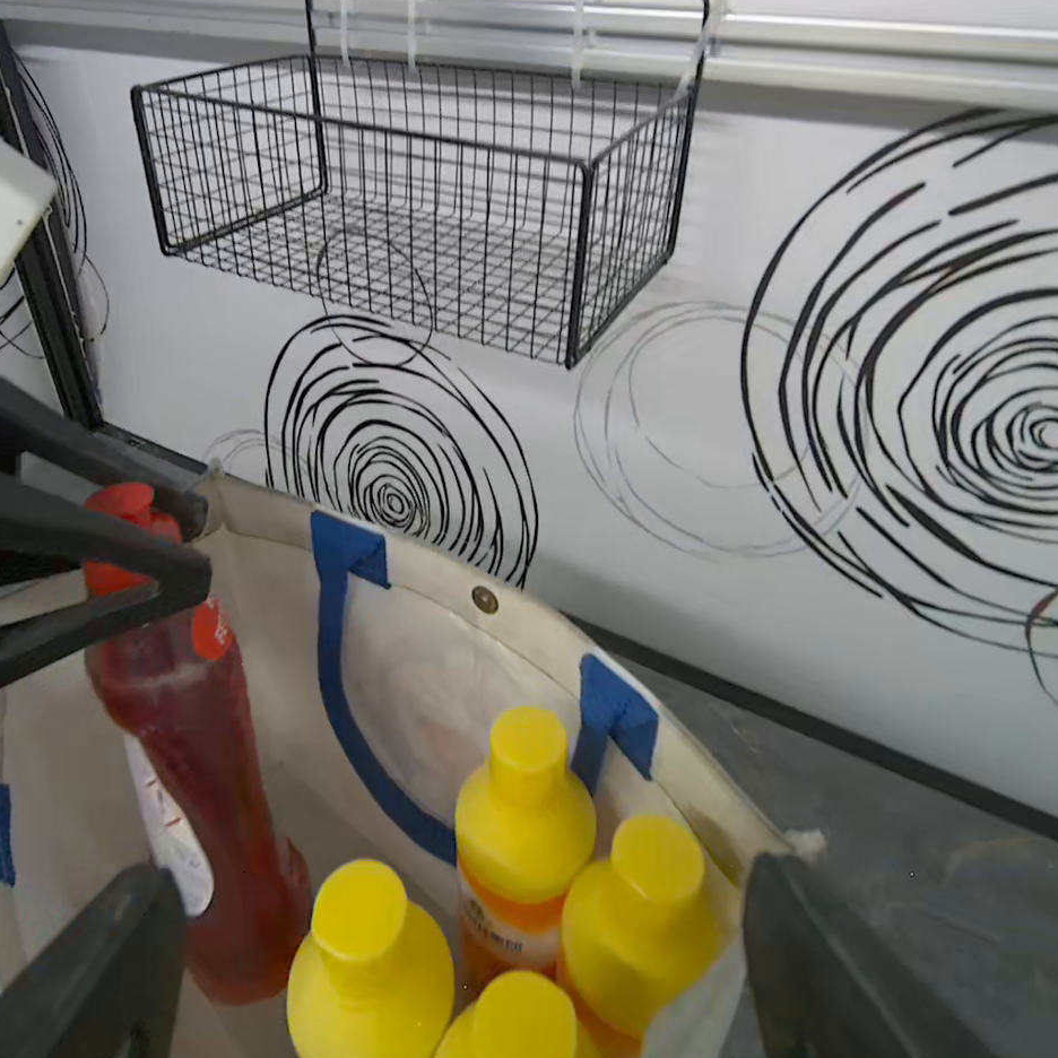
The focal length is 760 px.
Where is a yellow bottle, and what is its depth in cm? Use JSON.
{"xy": [375, 967], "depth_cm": 21.2}
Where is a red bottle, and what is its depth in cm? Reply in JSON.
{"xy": [164, 675], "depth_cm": 23.8}
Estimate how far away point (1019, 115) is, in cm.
36.9
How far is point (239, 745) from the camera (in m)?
0.262
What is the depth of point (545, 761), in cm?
25.7
